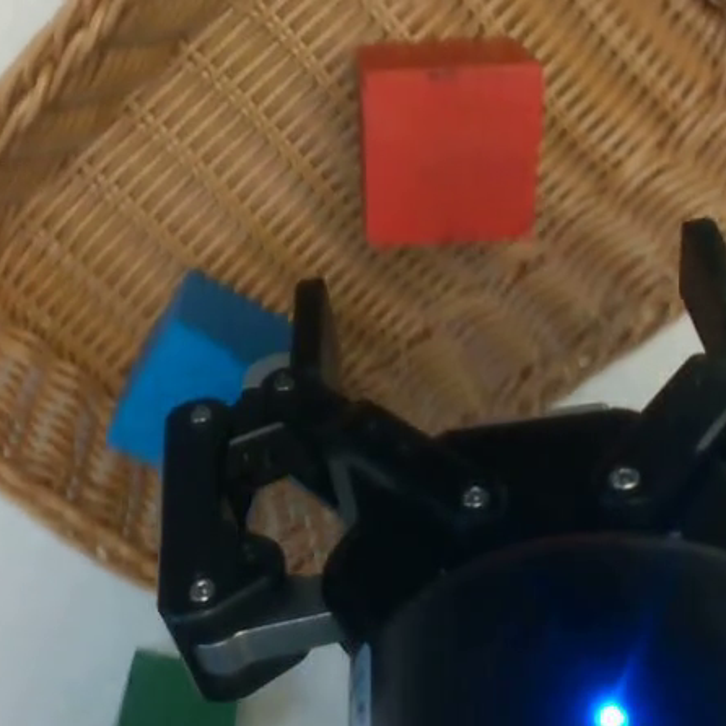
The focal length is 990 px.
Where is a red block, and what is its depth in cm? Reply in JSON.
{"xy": [450, 142], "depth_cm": 27.0}
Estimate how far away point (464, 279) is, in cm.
35.2
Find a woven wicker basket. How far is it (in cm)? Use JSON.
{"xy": [15, 311], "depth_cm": 35.2}
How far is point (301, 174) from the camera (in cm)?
33.0
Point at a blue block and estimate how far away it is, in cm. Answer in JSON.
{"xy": [179, 388], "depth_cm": 30.7}
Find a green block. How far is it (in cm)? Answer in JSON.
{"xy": [166, 721], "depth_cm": 41.7}
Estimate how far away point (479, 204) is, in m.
0.280
